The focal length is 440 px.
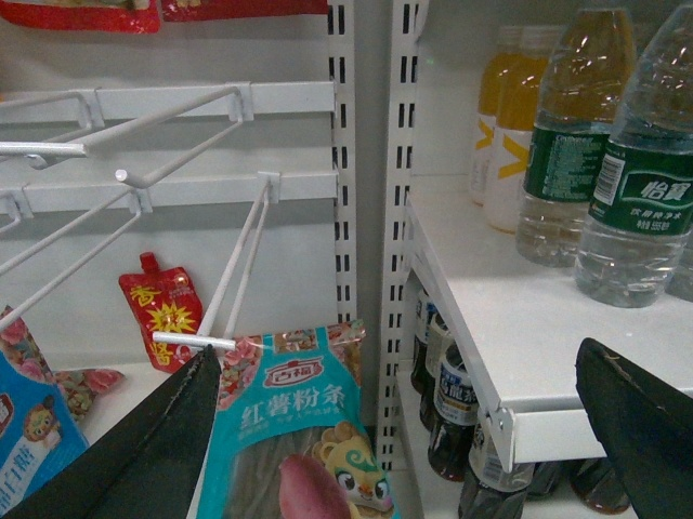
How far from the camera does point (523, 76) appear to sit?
36.7 centimetres

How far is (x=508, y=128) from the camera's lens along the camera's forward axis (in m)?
0.39

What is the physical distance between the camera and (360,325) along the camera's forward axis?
2.063ft

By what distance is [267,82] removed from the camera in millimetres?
457

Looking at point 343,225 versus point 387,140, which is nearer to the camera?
point 387,140

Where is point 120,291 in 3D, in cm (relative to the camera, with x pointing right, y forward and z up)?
(-31.5, 56.8, -2.6)

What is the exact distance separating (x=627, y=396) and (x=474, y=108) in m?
0.47

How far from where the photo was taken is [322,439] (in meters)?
0.45

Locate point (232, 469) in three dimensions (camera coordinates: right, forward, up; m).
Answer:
(-0.133, 0.451, -0.208)

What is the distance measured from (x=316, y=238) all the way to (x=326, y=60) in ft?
0.70

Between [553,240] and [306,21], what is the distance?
1.066ft

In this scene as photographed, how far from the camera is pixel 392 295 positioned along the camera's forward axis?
2.064ft

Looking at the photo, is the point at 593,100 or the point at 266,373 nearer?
the point at 593,100

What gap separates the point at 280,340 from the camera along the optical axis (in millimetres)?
618

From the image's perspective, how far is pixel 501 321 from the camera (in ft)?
1.02

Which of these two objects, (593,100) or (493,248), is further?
(493,248)
